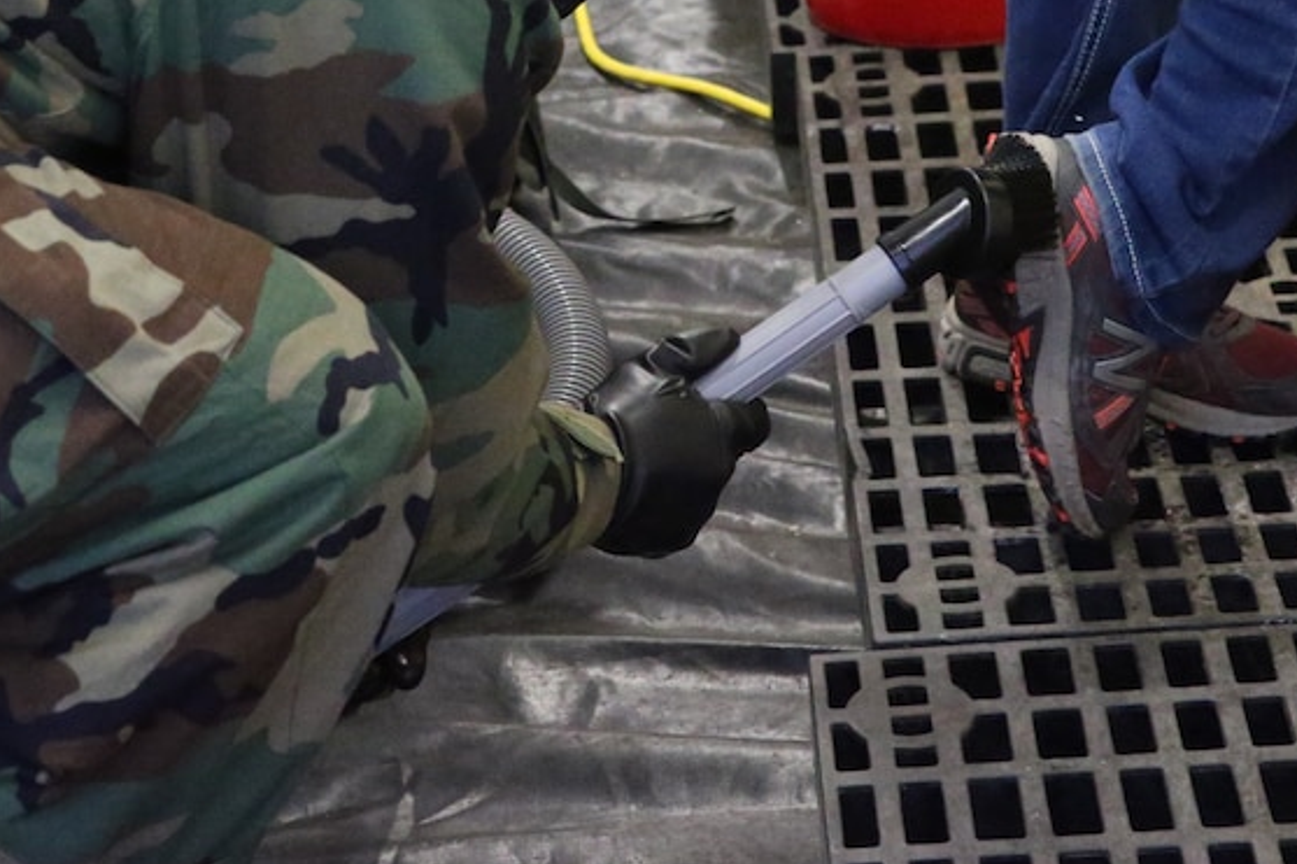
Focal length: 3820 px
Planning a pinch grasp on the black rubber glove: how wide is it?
The black rubber glove is roughly 13 centimetres across.
